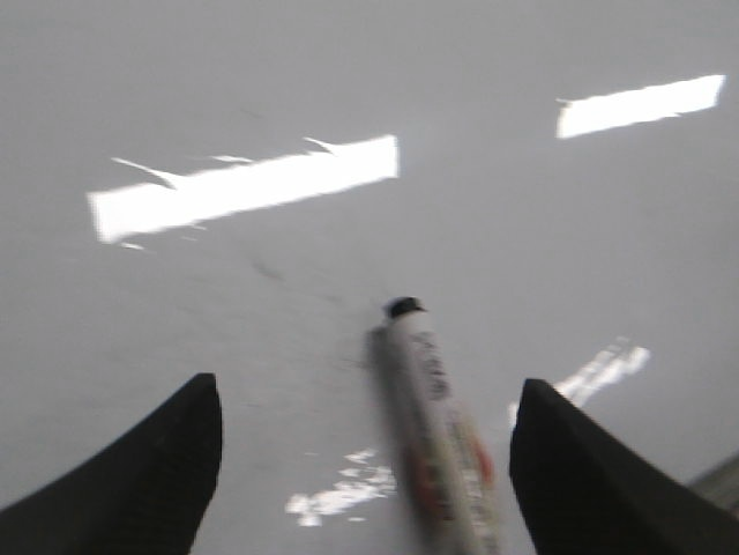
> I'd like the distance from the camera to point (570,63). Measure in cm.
32.1
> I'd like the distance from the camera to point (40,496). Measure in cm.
7.1
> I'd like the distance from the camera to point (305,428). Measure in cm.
20.8
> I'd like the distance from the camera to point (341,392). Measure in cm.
21.7
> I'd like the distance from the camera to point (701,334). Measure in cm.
29.0
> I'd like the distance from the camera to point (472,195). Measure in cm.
26.8
